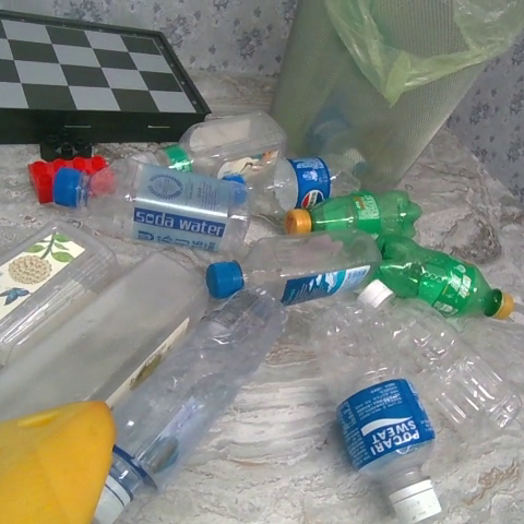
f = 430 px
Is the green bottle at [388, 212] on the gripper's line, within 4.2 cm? Nope.
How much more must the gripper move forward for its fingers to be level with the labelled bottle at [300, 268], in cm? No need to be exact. 26 cm.
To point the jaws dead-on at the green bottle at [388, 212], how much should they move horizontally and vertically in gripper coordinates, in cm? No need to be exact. It's 7 cm right and 8 cm down in the gripper's frame.
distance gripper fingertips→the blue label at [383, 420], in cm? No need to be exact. 22 cm in a straight line.
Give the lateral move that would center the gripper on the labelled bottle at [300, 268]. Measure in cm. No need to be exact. I'd say 2 cm left.
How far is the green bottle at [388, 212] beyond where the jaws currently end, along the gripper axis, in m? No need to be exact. About 0.37 m.
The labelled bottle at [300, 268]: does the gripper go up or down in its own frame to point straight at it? Move the gripper down.
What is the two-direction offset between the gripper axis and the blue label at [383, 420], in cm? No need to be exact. Aligning the claw with the blue label at [383, 420] in the end effector's frame takes 4 cm right and 15 cm down.
